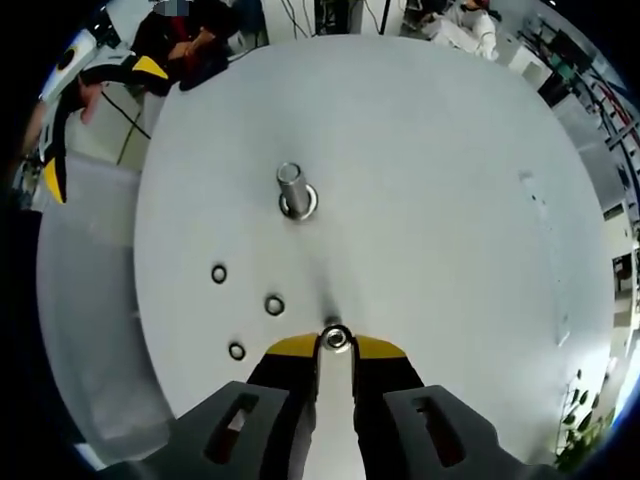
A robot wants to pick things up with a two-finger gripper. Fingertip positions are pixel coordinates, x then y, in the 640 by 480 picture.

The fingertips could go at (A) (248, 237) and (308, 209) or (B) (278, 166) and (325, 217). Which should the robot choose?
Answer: B

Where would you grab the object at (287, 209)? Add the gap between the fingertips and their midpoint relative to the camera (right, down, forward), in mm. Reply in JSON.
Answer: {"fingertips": [[263, 192], [329, 192]], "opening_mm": 54, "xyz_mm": [-25, -43, 165]}

